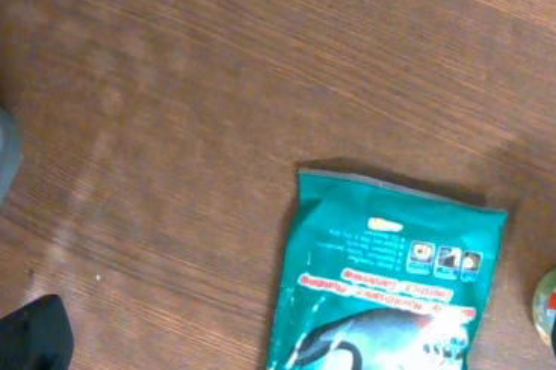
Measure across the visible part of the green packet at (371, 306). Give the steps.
Actual span ≈ 12.8 cm
Edge pixels: (280, 290), (476, 326)
Apparent span = √((476 − 280)² + (326 − 290)²) = 199 px
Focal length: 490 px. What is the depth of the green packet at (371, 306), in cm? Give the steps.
Distance = focal length × actual span ÷ apparent span = 490 × 12.8 ÷ 199 = 31.5 cm
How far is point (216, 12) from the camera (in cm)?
34.5
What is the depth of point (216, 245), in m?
0.331
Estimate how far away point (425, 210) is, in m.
0.318
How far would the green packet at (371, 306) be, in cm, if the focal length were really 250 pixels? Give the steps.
Distance = focal length × actual span ÷ apparent span = 250 × 12.8 ÷ 199 = 16.1 cm
